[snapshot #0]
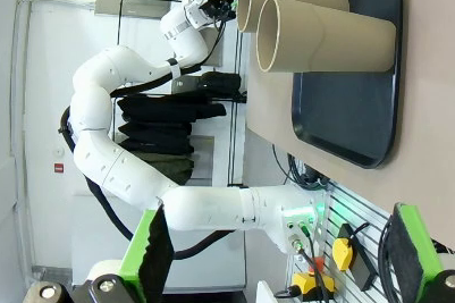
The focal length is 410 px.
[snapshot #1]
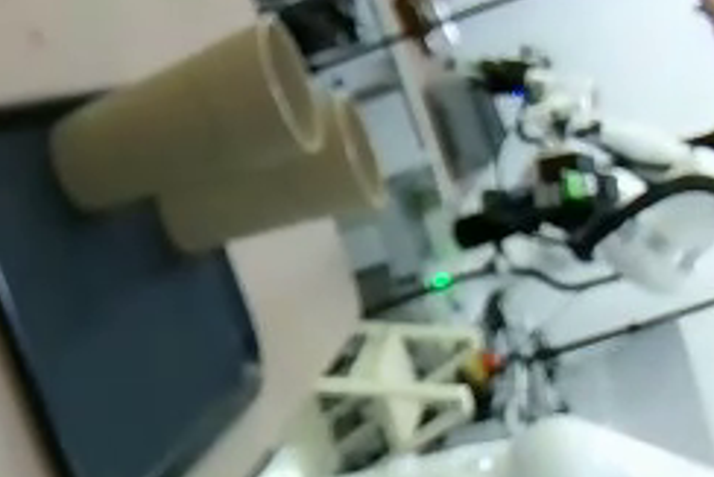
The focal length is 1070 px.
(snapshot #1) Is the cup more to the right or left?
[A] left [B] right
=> A
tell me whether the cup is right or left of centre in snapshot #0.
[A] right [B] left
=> A
